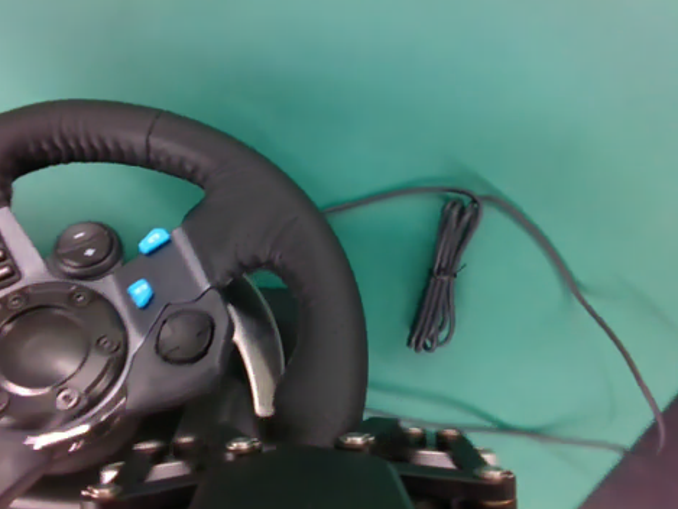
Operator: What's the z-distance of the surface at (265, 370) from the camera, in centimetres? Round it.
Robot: It's roughly 32 cm from the lens.
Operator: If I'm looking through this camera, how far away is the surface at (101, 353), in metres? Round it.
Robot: The surface at (101, 353) sits about 0.28 m away.
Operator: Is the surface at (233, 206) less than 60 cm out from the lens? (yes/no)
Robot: yes
